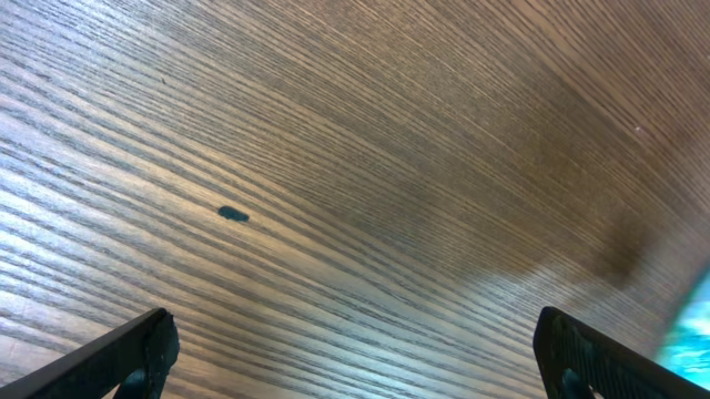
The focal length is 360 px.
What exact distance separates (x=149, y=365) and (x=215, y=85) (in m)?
0.103

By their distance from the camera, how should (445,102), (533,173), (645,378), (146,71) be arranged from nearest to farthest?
1. (645,378)
2. (146,71)
3. (445,102)
4. (533,173)

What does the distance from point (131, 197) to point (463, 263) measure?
0.540ft

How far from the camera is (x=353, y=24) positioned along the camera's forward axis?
15.1 cm

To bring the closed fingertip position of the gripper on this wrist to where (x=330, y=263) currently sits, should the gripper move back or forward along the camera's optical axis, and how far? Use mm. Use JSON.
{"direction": "forward", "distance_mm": 82}

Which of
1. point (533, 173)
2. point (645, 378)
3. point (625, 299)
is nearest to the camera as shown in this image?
point (645, 378)

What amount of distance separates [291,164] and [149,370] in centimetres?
9.6

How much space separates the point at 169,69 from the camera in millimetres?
136

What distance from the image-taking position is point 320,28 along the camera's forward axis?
148mm

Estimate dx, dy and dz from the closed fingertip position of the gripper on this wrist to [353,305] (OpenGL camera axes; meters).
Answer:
(0.000, -0.021, -0.092)

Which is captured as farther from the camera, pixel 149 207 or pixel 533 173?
pixel 533 173

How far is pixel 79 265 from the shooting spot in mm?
145

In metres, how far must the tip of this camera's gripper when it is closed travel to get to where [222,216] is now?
0.088

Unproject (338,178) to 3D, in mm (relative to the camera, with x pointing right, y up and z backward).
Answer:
(-8, 10, -167)

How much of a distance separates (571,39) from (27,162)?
24.8 cm

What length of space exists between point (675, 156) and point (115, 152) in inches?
12.21

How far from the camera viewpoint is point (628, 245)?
0.236 meters

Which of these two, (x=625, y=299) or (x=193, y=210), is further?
(x=625, y=299)

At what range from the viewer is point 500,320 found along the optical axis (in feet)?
0.724

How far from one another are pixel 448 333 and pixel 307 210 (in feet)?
0.378

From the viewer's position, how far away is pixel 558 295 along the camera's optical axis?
22.9 centimetres

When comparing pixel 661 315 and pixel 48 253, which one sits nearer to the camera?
pixel 48 253

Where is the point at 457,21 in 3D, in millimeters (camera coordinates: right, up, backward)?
(47, 82, -164)

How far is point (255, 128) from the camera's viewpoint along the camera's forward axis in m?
0.151

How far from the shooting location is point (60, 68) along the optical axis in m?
0.127

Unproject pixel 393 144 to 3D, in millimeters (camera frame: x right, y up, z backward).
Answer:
(18, 27, -170)

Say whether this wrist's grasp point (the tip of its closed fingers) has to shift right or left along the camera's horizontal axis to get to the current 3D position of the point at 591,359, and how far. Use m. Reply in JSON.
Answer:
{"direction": "right", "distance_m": 0.049}
